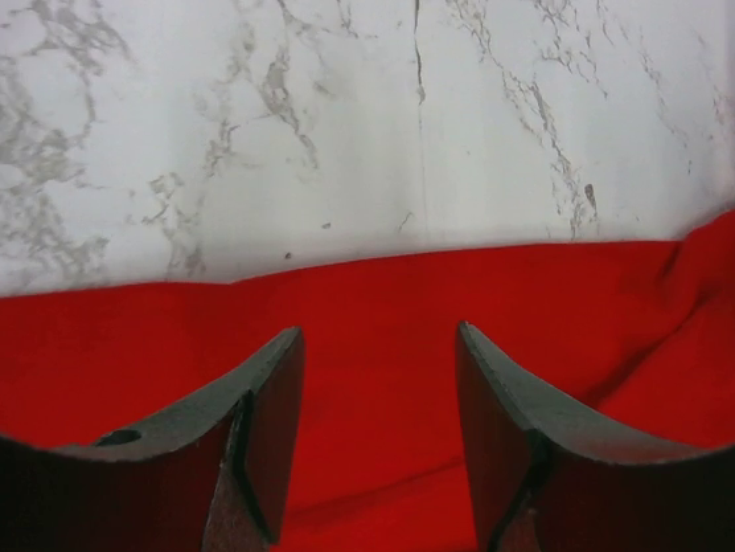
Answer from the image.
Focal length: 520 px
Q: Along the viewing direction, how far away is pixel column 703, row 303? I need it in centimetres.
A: 31.2 centimetres
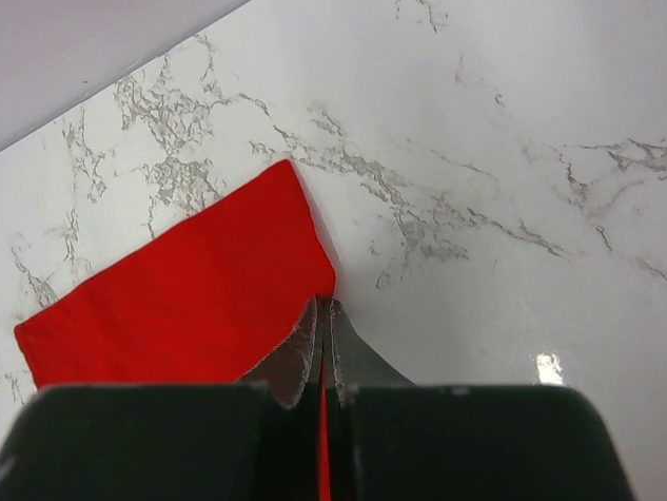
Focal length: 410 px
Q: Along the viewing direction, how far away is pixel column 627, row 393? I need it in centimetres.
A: 12.4 centimetres
